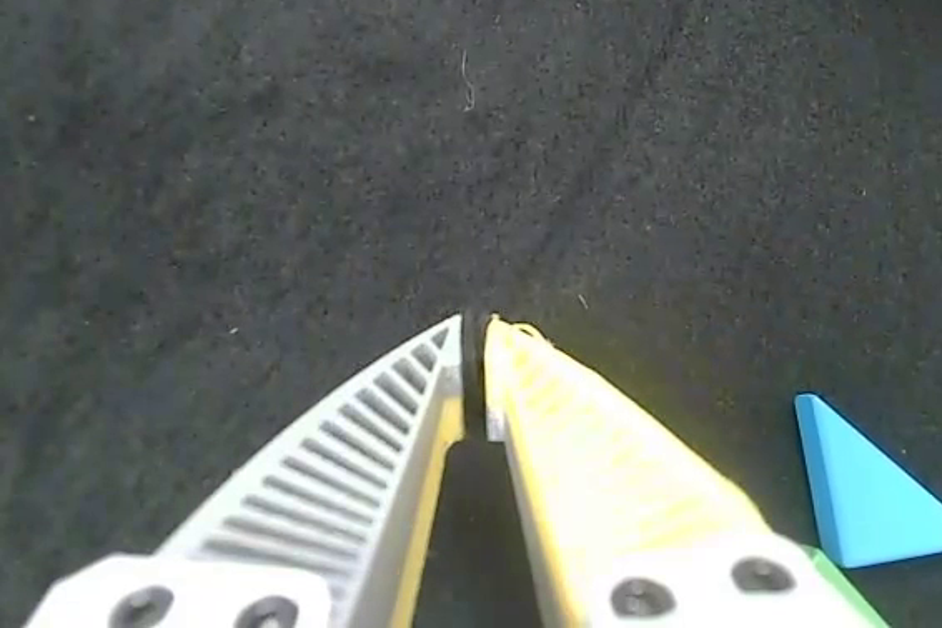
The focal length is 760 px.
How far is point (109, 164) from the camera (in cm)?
14.8
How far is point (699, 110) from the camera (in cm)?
17.7
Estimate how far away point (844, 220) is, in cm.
17.7
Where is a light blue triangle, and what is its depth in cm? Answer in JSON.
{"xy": [867, 497], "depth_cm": 15.1}
